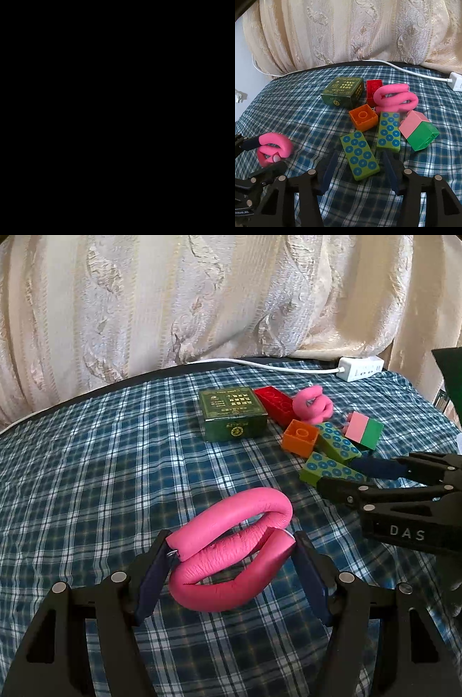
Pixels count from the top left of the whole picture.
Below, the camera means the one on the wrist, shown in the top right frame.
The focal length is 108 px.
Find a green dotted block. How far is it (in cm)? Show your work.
Position in the image: (360, 157)
Edge pixels: (347, 160), (371, 150)
Apparent span = √((371 − 347)² + (160 − 150)²) = 26 px
Real span ≈ 3.0 cm
Distance from the camera = focal length × real span / apparent span = 108 × 3.0 / 26 = 12.5 cm
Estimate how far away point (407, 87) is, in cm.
15.7
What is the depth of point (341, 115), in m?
0.19
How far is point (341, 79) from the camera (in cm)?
21.1
